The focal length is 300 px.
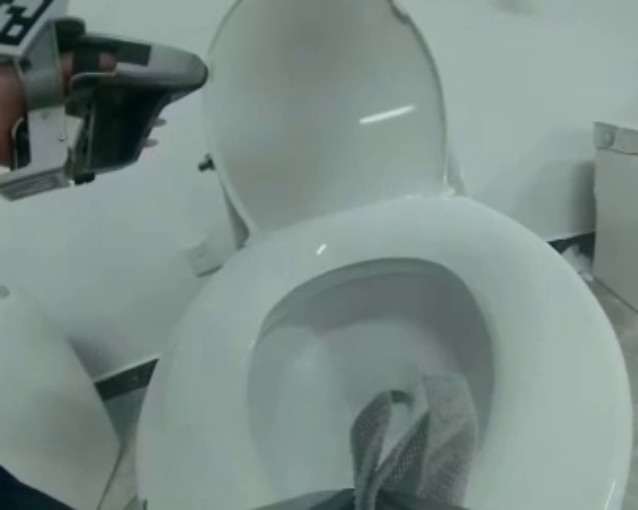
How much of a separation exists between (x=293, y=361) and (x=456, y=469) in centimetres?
34.8

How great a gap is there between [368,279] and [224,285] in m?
0.187

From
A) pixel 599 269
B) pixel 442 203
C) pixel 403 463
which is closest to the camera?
pixel 403 463

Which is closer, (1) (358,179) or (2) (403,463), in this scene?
(2) (403,463)

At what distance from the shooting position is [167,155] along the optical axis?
0.826 m

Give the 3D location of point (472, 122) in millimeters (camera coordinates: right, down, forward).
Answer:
(432, -415, 822)

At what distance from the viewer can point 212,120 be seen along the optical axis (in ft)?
1.567

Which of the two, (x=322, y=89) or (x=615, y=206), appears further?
(x=615, y=206)

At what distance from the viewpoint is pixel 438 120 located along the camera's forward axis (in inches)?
17.13

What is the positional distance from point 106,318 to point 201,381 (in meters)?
0.986

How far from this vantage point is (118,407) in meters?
0.955

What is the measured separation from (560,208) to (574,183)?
0.107m

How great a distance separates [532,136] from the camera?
0.822 metres

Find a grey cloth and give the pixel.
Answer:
[415, 438]

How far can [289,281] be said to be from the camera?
36.3cm

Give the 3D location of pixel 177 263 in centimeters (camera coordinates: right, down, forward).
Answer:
(-43.7, 1.3, 91.2)

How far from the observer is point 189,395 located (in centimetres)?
19.4

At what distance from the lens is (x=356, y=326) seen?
46.1 centimetres
